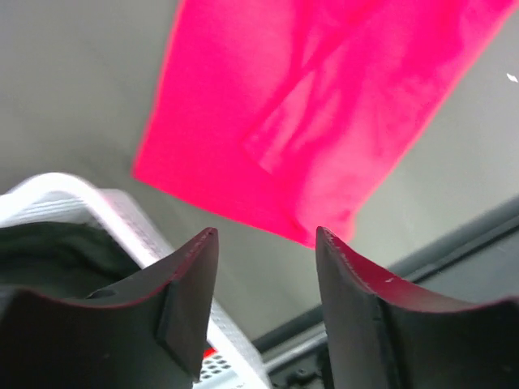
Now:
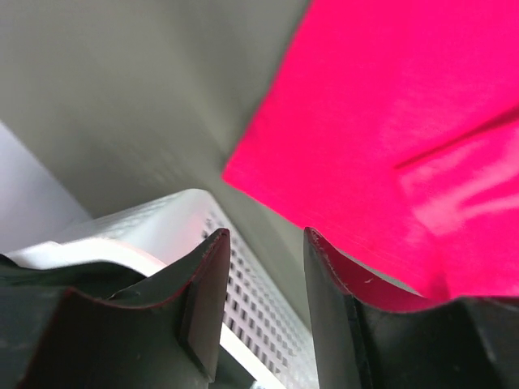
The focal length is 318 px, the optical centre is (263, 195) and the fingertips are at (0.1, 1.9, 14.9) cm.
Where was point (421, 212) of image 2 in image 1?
[264, 164]
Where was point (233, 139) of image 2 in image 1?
[134, 143]
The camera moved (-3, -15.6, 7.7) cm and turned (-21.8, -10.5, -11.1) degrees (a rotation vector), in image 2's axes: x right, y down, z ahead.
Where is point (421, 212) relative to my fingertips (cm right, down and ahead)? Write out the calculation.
Same point in image 1: (264, 164)
Lens distortion: small
With the camera's turn undone = (264, 164) rotated by (21.8, 10.5, 11.1) degrees = (347, 36)
Disparity in y = 36 - 212 = -176 px
Pixels from centre = 36 - 195 = -159 px
Depth = (focal length * move down - pixels from centre * move ahead) / disparity = (318 * (-15.6) - (-159) * 7.7) / (-176) = (-4960.8 - (-1224.3)) / (-176) = -3736.5 / (-176) = 21.2 cm
Right of the camera = (x - centre x) * depth / focal length = (421 - 263) * 21.2 / 318 = 10.5 cm
Down from the camera = (y - centre y) * depth / focal length = (212 - 195) * 21.2 / 318 = 1.1 cm
Offset = (right, down, depth) - fingertips = (10.5, 1.1, 21.2) - (0.1, 1.9, 14.9) = (10.4, -0.8, 6.3) cm
Would the fingertips close on that exact spot? no
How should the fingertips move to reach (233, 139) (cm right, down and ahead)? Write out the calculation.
Same point in image 1: (134, 143)
Lens distortion: small
With the camera's turn undone = (134, 143) rotated by (21.8, 10.5, 11.1) degrees = (209, -11)
Disparity in y = -11 - 139 = -150 px
Pixels from centre = -11 - 195 = -206 px
Depth = (focal length * move down - pixels from centre * move ahead) / disparity = (318 * (-15.6) - (-206) * 7.7) / (-150) = (-4960.8 - (-1586.2)) / (-150) = -3374.6 / (-150) = 22.5 cm
Right of the camera = (x - centre x) * depth / focal length = (233 - 263) * 22.5 / 318 = -2.1 cm
Down from the camera = (y - centre y) * depth / focal length = (139 - 195) * 22.5 / 318 = -4.0 cm
Offset = (right, down, depth) - fingertips = (-2.1, -4.0, 22.5) - (0.1, 1.9, 14.9) = (-2.2, -5.9, 7.6) cm
Would the fingertips close on that exact spot? no
